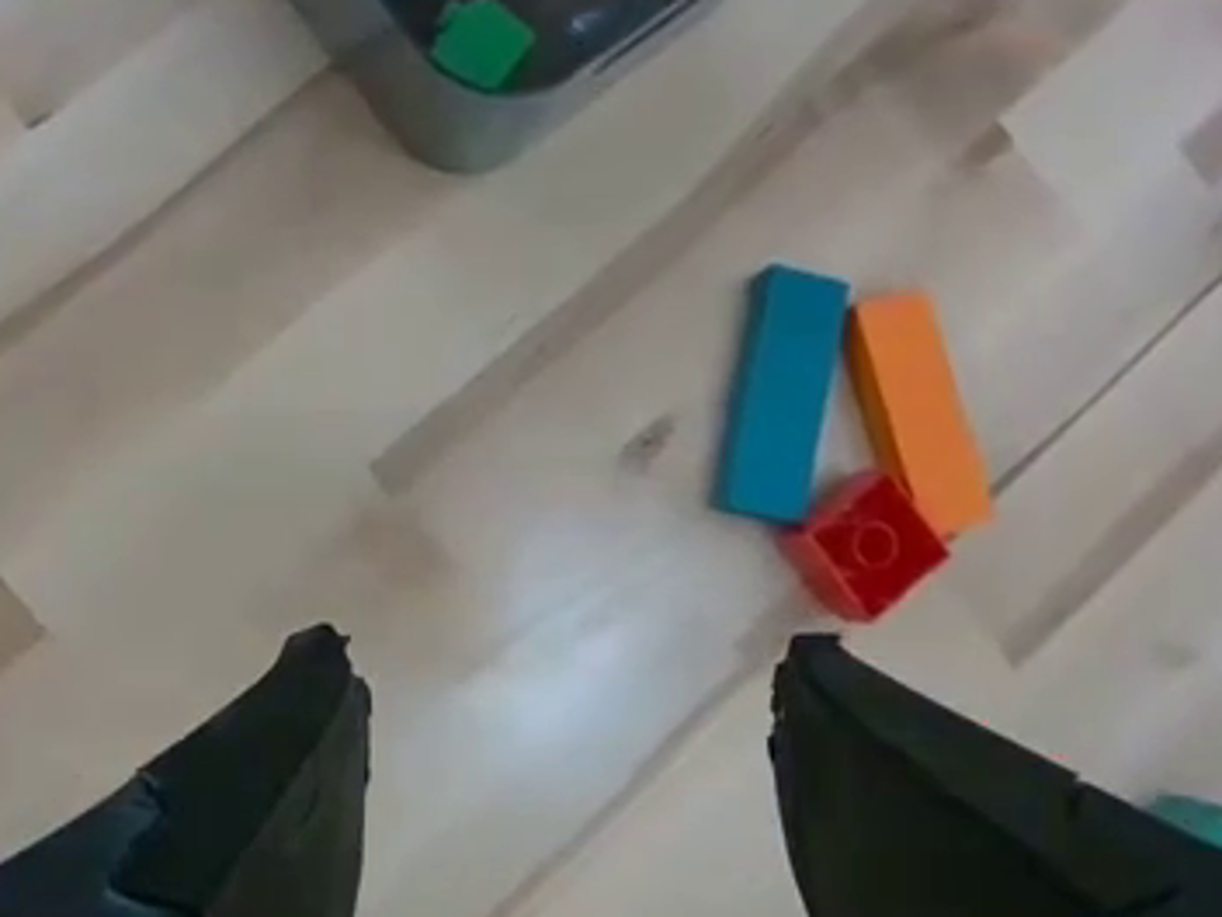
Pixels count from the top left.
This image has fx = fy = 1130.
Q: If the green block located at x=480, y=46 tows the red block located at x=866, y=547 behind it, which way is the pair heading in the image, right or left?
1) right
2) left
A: 2)
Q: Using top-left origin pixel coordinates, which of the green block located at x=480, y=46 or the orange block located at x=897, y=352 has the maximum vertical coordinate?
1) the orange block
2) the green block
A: 1)
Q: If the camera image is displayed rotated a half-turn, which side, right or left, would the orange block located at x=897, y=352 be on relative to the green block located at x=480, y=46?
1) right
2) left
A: 2)
